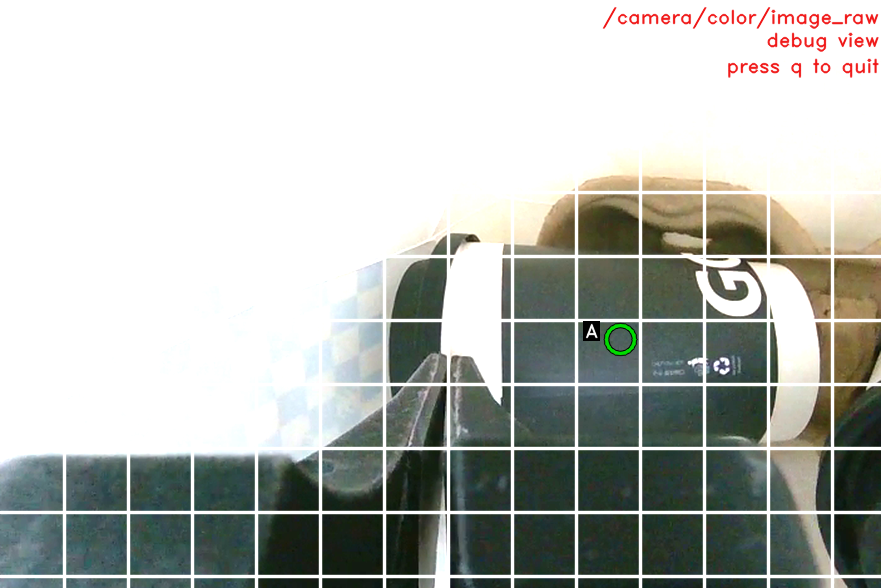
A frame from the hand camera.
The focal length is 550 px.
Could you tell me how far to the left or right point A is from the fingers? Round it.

Roughly 0.05 m to the right.

